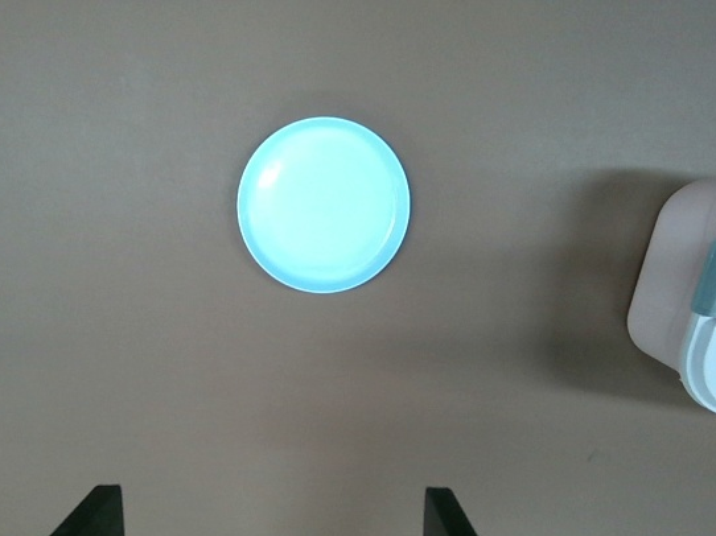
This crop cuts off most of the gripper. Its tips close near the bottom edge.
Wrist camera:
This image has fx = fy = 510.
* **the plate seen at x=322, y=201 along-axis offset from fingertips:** 40.8 centimetres
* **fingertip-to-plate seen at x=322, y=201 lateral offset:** 2.9 centimetres to the right
